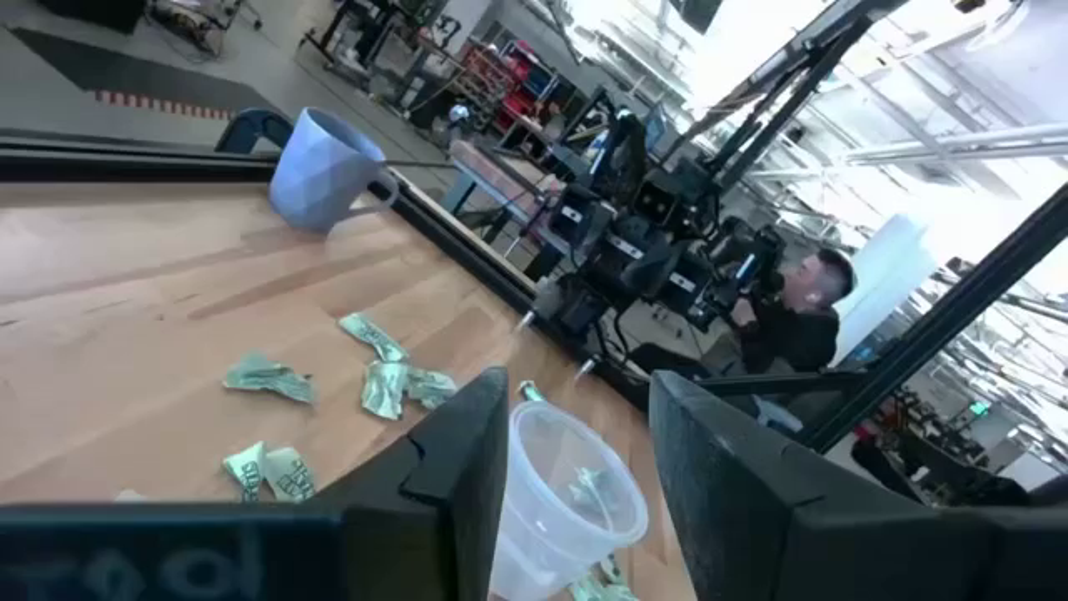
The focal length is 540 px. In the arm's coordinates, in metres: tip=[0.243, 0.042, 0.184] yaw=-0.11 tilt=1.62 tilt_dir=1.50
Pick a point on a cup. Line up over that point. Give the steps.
Cup: pixel (588, 491)
Where the gripper would land: below the picture
Offset right in the picture: about 0.129 m
Offset up in the picture: about 0.226 m
Picture right, in the arm's axes = (cos(yaw), sin(yaw)) = (cos(-0.11), sin(-0.11)) = (0.994, -0.110)
Picture up, in the arm's axes = (-sin(yaw), cos(yaw)) = (0.110, 0.994)
Move = offset right * picture right + offset up * picture up = 0.129 * (0.994, -0.110) + 0.226 * (0.110, 0.994) = (0.153, 0.210) m
Goal = tip + move = (0.243, 0.042) + (0.153, 0.210) = (0.396, 0.252) m
Distance to move = sqrt(0.153^2 + 0.210^2) = 0.260 m
Lined up already (within 0.02 m)? 0.260 >= 0.02, so no
